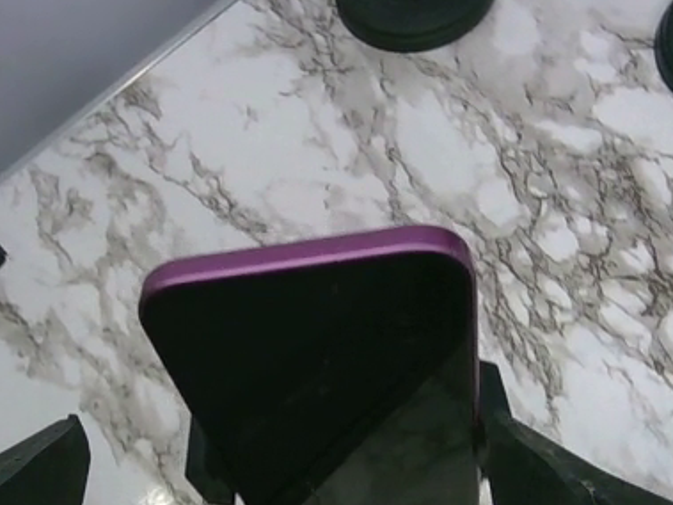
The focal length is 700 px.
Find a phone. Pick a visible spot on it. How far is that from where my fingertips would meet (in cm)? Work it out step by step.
Where the fingertips would meet: pixel (285, 436), depth ≈ 14.9 cm
Phone: pixel (318, 358), depth ≈ 15.3 cm
Forward = object depth − fingertip depth = 15.3 − 14.9 = 0.4 cm
Right of the fingertips ≈ 0.7 cm
Down from the fingertips ≈ -1.6 cm
Straight-line distance = √(forward² + right² + down²) = √(0.4² + 0.7² + (-1.6)²) = 1.8 cm
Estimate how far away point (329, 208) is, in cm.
44.6
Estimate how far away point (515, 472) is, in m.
0.126
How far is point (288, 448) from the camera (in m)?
0.177
